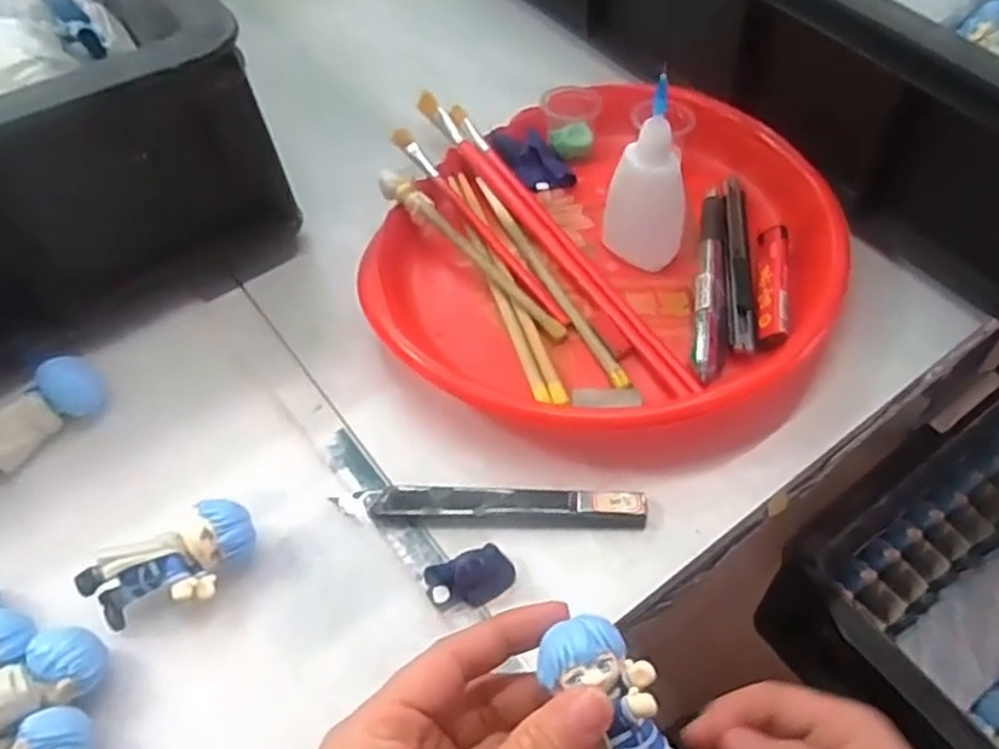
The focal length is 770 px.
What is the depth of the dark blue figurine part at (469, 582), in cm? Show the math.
Opposite edges: (428, 597), (512, 563)
Physical span across the view ≈ 3.8 cm
Apparent span = √((512 - 428)² + (597 - 563)²) = 91 px
Distance = focal length · physical span / apparent span = 770 · 3.8 / 91 = 32.2 cm
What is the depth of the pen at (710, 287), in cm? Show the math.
Opposite edges: (709, 193), (708, 384)
Physical span across the view ≈ 10.3 cm
Apparent span = √((709 - 708)² + (384 - 193)²) = 191 px
Distance = focal length · physical span / apparent span = 770 · 10.3 / 191 = 41.5 cm
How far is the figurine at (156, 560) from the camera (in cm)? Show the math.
Opposite edges: (83, 596), (246, 509)
Physical span across the view ≈ 7.5 cm
Apparent span = √((246 - 83)² + (596 - 509)²) = 185 px
Distance = focal length · physical span / apparent span = 770 · 7.5 / 185 = 31.2 cm
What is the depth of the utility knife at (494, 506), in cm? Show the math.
Opposite edges: (339, 504), (649, 510)
Physical span across the view ≈ 13.9 cm
Apparent span = √((649 - 339)² + (510 - 504)²) = 310 px
Distance = focal length · physical span / apparent span = 770 · 13.9 / 310 = 34.5 cm
